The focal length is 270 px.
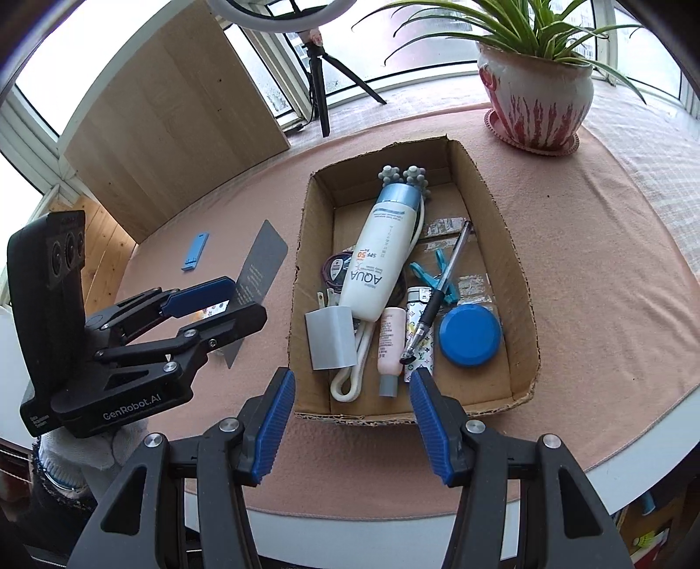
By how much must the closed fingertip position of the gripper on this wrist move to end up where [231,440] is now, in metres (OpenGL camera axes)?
(-0.037, -0.005, 0.061)

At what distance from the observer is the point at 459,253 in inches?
8.75

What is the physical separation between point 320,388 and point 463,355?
118 millimetres

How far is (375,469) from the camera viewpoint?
0.194 m

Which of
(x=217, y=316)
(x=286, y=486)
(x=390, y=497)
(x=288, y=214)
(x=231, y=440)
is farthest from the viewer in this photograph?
(x=288, y=214)

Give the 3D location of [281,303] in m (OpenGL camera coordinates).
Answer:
(-0.079, 0.000, -0.301)

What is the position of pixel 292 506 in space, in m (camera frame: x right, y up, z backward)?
(-0.056, -0.193, -0.199)

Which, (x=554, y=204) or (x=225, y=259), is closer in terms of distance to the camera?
(x=554, y=204)

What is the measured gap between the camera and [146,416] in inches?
3.37

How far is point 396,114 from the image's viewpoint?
0.402 m

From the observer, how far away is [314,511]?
19.2 centimetres

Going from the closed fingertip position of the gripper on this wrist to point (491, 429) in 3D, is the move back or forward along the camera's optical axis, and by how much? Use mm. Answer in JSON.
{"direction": "back", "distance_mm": 59}

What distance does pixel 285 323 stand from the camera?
288mm

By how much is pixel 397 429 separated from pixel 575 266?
229 millimetres

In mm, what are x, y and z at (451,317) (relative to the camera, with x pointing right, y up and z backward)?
(79, -11, -203)

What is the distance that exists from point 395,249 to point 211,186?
508mm

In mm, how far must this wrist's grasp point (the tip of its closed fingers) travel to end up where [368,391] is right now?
99

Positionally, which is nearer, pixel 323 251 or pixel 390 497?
pixel 390 497

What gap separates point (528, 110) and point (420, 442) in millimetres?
369

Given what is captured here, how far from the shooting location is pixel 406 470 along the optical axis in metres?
0.185

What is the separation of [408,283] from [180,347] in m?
0.199

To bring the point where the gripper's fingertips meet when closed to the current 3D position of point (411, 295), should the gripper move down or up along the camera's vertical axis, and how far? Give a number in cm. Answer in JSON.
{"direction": "up", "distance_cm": 4.4}

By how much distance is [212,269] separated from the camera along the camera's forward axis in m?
0.383

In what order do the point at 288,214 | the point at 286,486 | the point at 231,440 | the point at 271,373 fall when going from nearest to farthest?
the point at 231,440, the point at 286,486, the point at 271,373, the point at 288,214

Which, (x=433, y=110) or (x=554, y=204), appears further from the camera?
(x=433, y=110)

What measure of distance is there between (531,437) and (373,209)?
249 millimetres

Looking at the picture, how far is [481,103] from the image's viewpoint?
334mm
